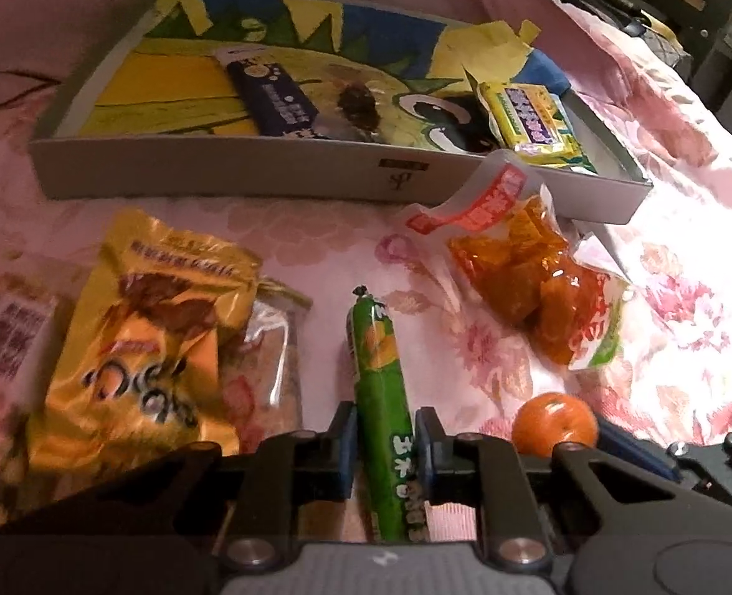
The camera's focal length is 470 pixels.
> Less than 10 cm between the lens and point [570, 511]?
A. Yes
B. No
A. Yes
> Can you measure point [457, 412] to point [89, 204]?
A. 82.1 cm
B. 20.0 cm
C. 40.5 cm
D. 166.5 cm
B. 20.0 cm
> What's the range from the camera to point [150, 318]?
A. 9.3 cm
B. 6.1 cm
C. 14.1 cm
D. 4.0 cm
C. 14.1 cm
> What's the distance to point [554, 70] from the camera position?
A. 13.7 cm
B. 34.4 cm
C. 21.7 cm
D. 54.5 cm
B. 34.4 cm
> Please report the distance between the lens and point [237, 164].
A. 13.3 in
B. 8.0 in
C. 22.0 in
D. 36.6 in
B. 8.0 in
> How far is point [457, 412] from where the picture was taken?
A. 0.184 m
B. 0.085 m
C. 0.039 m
A. 0.184 m
